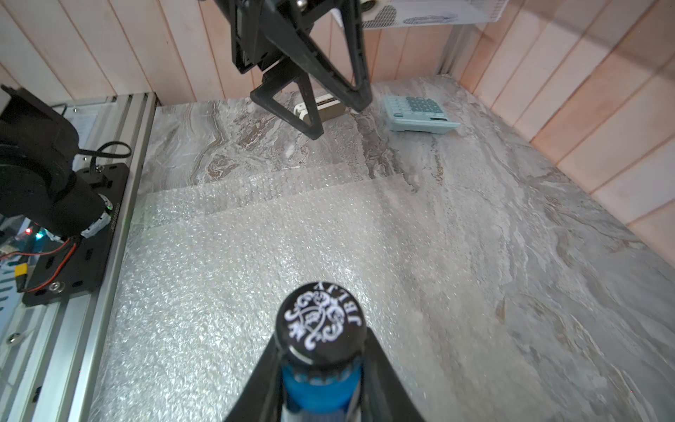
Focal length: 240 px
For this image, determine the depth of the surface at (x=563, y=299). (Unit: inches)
The z-distance from the camera to the surface at (x=563, y=299) is 11.3 in.
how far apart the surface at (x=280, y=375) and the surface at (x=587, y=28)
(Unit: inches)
The distance of the surface at (x=280, y=375) from the surface at (x=587, y=28) is about 25.0 in.
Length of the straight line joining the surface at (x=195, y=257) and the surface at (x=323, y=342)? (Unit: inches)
From the surface at (x=195, y=257) to the surface at (x=323, y=342) it is 11.2 in.
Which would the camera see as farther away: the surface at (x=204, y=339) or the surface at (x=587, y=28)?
Of the surface at (x=204, y=339) and the surface at (x=587, y=28), the more distant from the viewpoint is the surface at (x=587, y=28).
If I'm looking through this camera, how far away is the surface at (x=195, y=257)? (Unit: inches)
From the lens, the surface at (x=195, y=257) is about 11.7 in away.
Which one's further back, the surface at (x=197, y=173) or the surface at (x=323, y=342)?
When the surface at (x=197, y=173) and the surface at (x=323, y=342) are compared by camera distance, the farther is the surface at (x=197, y=173).
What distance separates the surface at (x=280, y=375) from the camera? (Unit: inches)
The surface at (x=280, y=375) lies at roughly 3.0 in from the camera.
